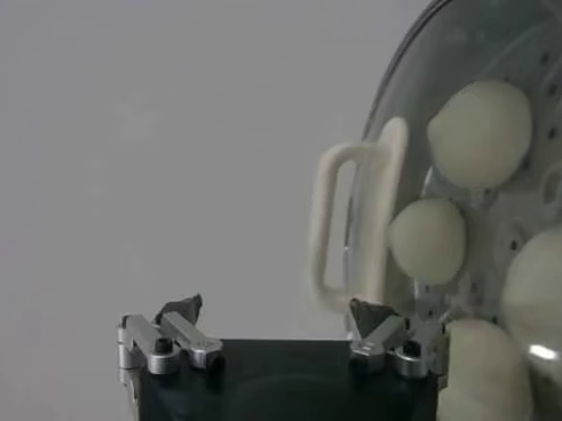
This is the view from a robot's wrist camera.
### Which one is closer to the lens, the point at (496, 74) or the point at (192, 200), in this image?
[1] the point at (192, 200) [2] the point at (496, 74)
2

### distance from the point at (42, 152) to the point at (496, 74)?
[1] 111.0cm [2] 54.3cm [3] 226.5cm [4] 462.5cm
2

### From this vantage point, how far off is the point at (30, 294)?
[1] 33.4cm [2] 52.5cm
2

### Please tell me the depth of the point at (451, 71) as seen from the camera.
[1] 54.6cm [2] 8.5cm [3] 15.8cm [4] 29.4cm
4

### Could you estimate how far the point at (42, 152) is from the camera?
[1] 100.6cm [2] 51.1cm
2

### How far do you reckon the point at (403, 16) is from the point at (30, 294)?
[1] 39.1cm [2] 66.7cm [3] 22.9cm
2

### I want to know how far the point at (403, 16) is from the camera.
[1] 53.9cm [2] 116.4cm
1

